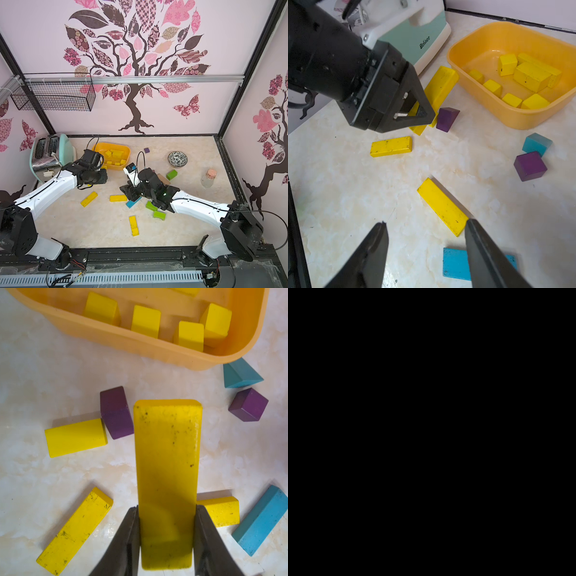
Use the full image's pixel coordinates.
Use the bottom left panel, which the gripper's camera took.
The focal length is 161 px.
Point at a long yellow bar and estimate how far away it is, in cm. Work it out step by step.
Location: (167, 449)
Endpoints: (137, 485), (197, 484)
Apparent span = √((197 − 137)² + (485 − 484)²) = 60 px
True span ≈ 2.9 cm
Depth = focal length × true span / apparent span = 161 × 2.9 / 60 = 7.8 cm
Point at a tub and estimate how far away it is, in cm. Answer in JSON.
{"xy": [155, 345], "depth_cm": 14.5}
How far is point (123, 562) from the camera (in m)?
0.062
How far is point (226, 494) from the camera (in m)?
0.225
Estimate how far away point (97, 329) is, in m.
0.138
